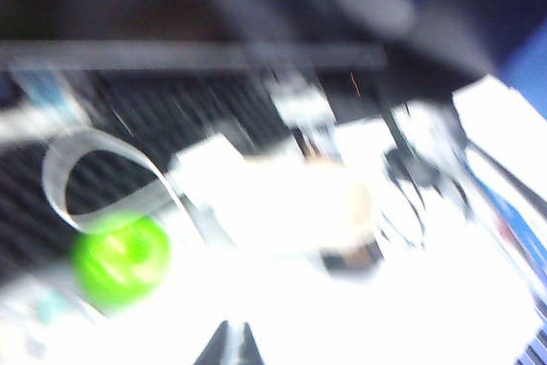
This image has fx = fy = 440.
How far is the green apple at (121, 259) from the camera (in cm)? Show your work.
True size ≈ 6.5 cm
Edge pixels: (103, 231), (146, 296)
Apparent size = √((146 − 103)² + (296 − 231)²) = 78 px
Distance = focal length × true size ÷ apparent size = 440 × 6.5 ÷ 78 = 36.7 cm
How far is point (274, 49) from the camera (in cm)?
55.5
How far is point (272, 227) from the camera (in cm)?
54.4
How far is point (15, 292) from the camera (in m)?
0.367
